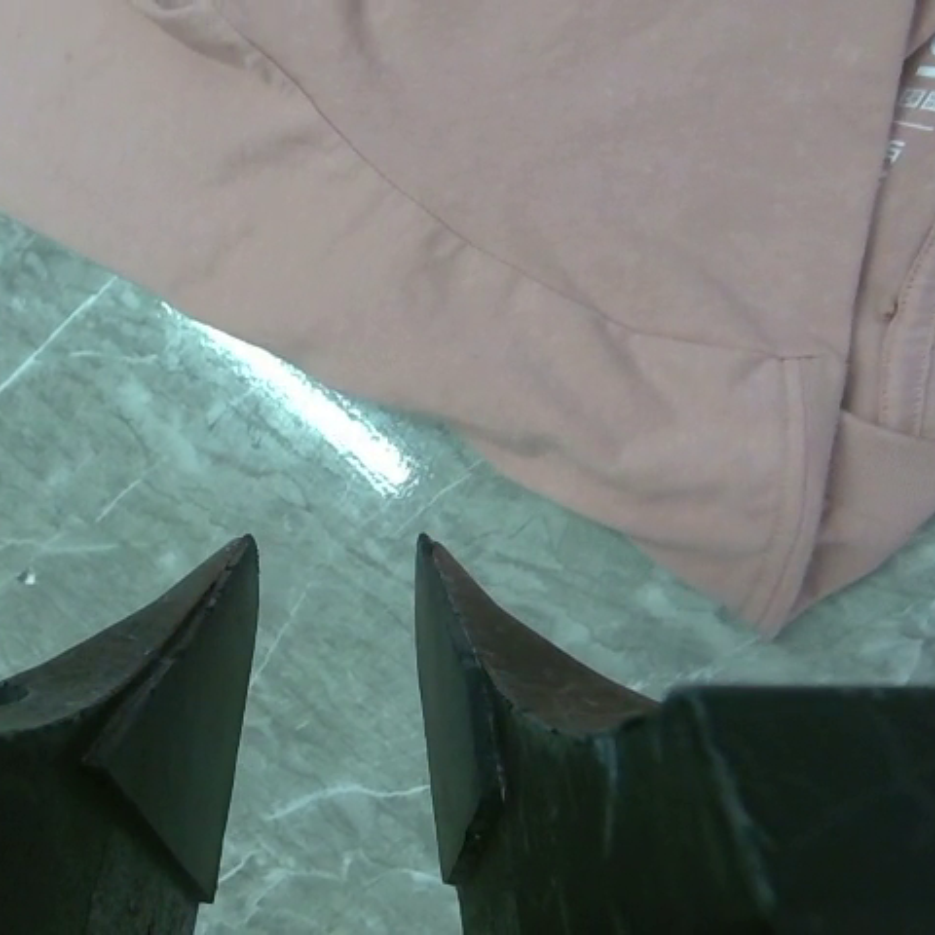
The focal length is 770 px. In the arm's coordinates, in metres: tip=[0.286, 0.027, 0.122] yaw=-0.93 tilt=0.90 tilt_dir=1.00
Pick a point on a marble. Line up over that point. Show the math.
Marble: at (30, 443)
Going straight down, the gripper lands at: (490, 503)
Gap right in the image ≈ -0.208 m
Gap up in the image ≈ 0.018 m
Image right, in the arm's axes = (cos(yaw), sin(yaw)) = (cos(-0.93), sin(-0.93)) = (0.598, -0.802)
Image up, in the arm's axes = (-sin(yaw), cos(yaw)) = (0.802, 0.598)
Move = gap right × image right + gap up × image up = -0.208 × (0.598, -0.802) + 0.018 × (0.802, 0.598) = (-0.110, 0.178) m
Goal = tip + move = (0.286, 0.027) + (-0.110, 0.178) = (0.176, 0.205) m
Distance to move = √((-0.110)² + 0.178²) = 0.209 m
Lined up before the move (within 0.02 m)? 0.209 ≥ 0.02, so no
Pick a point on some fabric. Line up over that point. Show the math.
Fabric: at (602, 234)
Going straight down, the gripper lands at: (490, 503)
Gap right in the image ≈ 0.035 m
Gap up in the image ≈ 0.082 m
Image right, in the arm's axes = (cos(yaw), sin(yaw)) = (cos(-0.93), sin(-0.93)) = (0.598, -0.802)
Image up, in the arm's axes = (-sin(yaw), cos(yaw)) = (0.802, 0.598)
Move = gap right × image right + gap up × image up = 0.035 × (0.598, -0.802) + 0.082 × (0.802, 0.598) = (0.087, 0.021) m
Goal = tip + move = (0.286, 0.027) + (0.087, 0.021) = (0.373, 0.048) m
Distance to move = √(0.087² + 0.021²) = 0.089 m
Lined up before the move (within 0.02 m)? 0.089 ≥ 0.02, so no
